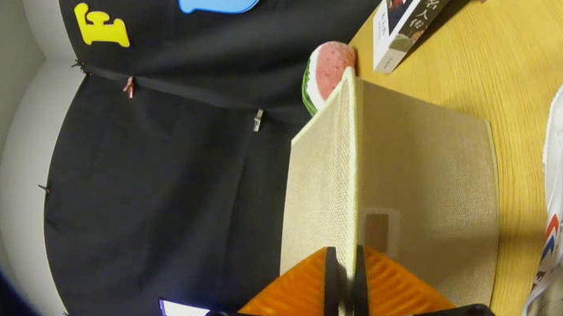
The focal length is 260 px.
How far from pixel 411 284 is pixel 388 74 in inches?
19.02

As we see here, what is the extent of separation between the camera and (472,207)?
0.176 m

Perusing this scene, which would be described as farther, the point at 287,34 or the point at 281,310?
the point at 287,34

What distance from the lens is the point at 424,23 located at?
0.300 m

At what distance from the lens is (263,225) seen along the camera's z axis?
1072 millimetres

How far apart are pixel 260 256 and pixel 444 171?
100.8 centimetres

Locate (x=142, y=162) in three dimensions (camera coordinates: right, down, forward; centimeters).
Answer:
(-62.8, 3.2, 107.3)

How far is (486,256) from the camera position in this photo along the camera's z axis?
0.553 ft

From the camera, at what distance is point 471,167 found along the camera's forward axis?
18.7cm

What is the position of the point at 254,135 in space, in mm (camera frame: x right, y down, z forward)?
(-120, -110, 1147)

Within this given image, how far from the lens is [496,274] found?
0.172 metres

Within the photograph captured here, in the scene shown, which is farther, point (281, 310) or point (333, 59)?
point (333, 59)

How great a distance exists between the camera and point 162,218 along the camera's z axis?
1.044 meters

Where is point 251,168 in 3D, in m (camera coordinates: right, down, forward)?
(-0.130, 0.051, 1.117)

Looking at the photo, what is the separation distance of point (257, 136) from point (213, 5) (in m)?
0.639

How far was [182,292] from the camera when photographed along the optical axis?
38.55 inches

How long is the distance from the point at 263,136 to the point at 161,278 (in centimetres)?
88.2

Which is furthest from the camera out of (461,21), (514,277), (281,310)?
(461,21)

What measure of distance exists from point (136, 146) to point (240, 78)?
587 millimetres

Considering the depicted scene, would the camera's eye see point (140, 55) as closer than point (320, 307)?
No

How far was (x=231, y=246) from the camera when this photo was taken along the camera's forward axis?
3.438 feet

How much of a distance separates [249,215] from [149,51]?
90.0 centimetres

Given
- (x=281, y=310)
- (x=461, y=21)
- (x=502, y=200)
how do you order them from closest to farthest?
1. (x=281, y=310)
2. (x=502, y=200)
3. (x=461, y=21)
